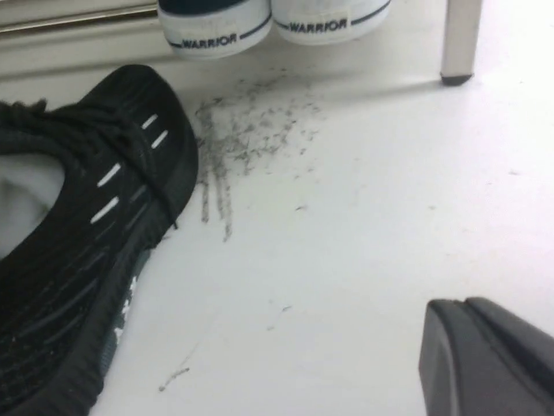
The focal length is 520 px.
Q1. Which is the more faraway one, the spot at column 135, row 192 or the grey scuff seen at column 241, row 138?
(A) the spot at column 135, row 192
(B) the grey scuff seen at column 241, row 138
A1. (B)

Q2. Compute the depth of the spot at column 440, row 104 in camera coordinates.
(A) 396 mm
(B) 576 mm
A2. (A)

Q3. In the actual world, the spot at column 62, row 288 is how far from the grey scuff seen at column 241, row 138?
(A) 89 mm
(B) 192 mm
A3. (B)

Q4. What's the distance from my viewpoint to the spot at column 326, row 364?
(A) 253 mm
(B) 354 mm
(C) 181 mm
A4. (A)

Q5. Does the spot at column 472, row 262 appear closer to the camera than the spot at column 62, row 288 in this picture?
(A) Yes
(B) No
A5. (B)

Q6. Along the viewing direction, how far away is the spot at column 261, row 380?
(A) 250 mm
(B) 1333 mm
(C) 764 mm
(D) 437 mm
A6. (A)

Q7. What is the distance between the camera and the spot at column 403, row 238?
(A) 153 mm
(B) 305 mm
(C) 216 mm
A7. (B)

